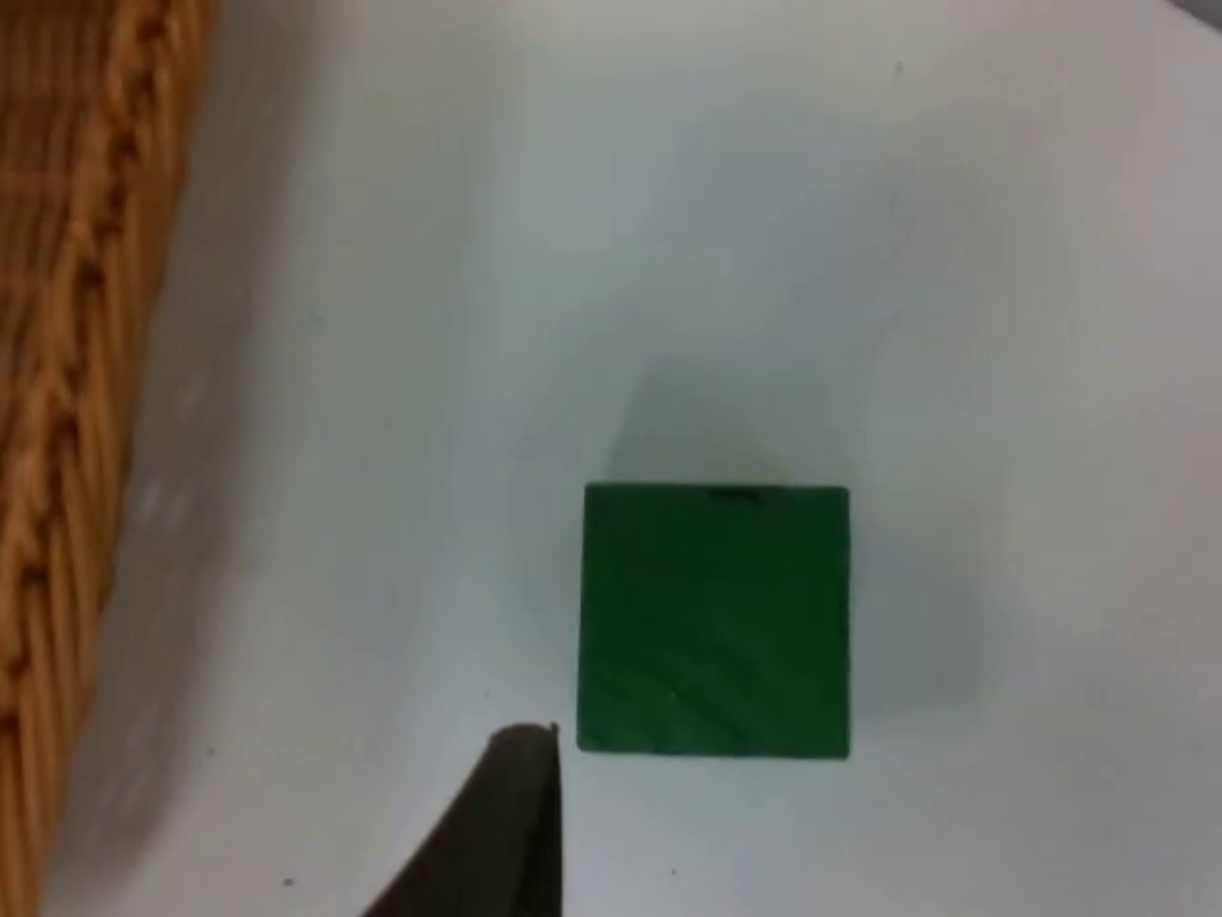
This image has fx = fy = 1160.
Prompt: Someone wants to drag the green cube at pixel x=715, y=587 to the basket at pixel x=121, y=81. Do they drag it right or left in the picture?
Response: Left.

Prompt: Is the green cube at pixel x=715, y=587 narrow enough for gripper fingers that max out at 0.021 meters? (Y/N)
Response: N.

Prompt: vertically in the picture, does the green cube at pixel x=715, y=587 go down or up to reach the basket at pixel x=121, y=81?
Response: Up.

